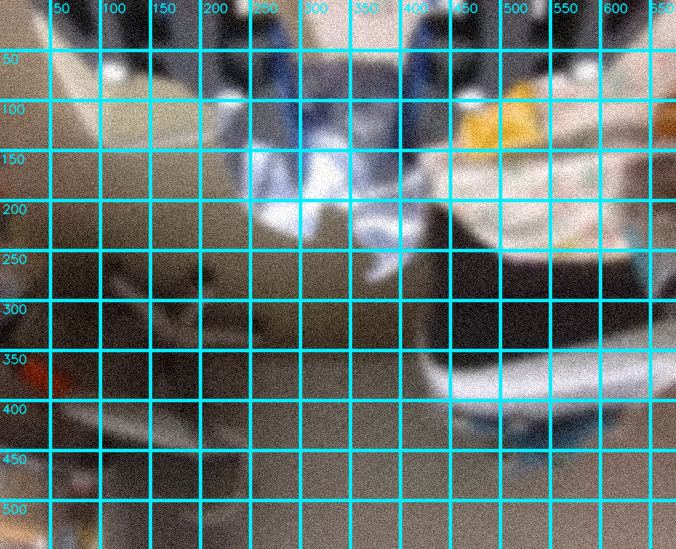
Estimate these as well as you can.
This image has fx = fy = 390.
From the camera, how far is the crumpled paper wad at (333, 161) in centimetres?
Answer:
11.5 cm.
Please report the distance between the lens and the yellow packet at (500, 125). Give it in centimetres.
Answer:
30.7 cm.
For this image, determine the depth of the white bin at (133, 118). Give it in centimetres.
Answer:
38.0 cm.
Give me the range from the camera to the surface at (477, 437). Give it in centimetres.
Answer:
105.2 cm.
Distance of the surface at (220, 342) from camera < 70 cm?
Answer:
No.
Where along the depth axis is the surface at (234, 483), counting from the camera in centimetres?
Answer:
103.3 cm.
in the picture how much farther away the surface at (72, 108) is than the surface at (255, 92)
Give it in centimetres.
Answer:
53.9 cm.
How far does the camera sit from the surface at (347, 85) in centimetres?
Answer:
10.5 cm.
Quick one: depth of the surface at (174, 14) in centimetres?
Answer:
5.1 cm.
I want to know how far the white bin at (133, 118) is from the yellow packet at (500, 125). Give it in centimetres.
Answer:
39.2 cm.
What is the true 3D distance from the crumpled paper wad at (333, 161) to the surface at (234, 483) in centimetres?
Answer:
117.9 cm.
